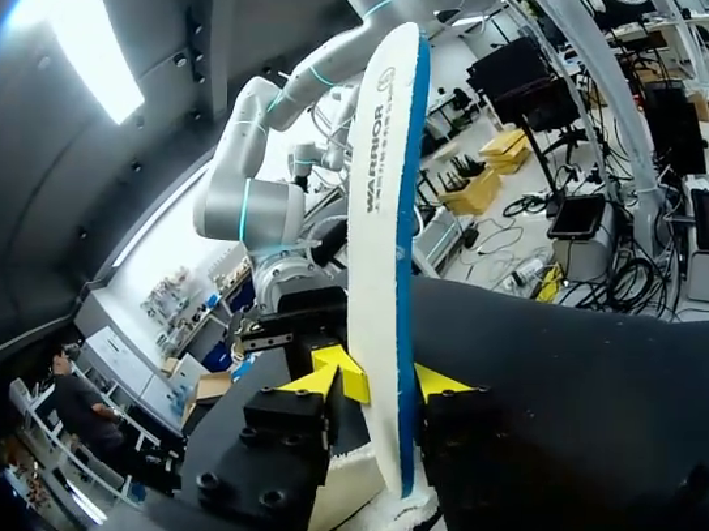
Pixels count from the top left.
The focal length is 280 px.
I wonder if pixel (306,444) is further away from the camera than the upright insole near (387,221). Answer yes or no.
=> No.
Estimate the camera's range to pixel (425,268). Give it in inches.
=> 67.6 in.
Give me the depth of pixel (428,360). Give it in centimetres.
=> 26.6 cm.
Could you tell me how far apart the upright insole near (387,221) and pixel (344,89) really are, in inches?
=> 58.3 in.
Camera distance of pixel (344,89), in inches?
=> 49.6 in.
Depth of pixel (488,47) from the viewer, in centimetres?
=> 436.7 cm.
